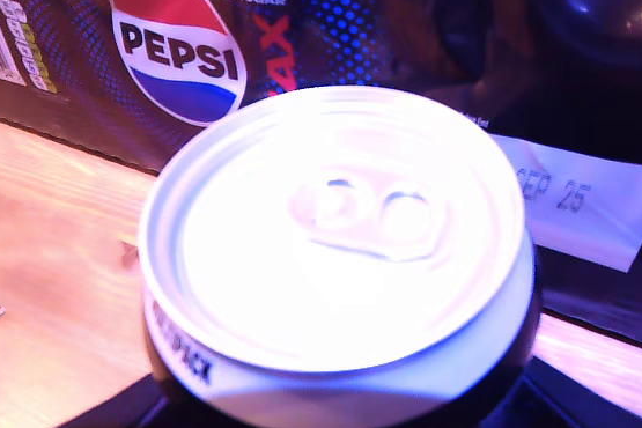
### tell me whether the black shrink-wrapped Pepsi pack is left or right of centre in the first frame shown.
Right.

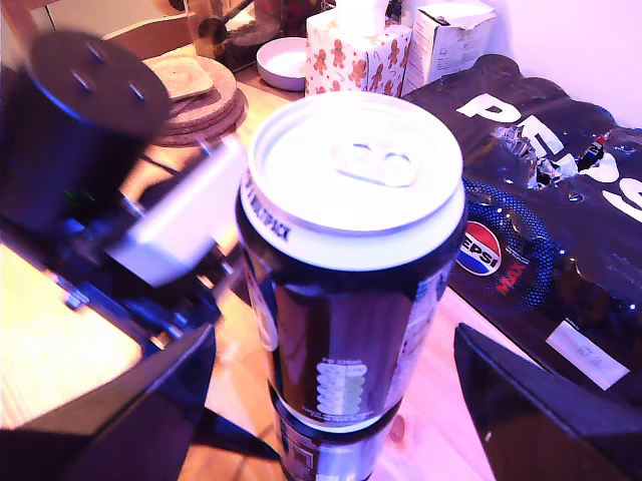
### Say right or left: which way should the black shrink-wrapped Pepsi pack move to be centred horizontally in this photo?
Left.

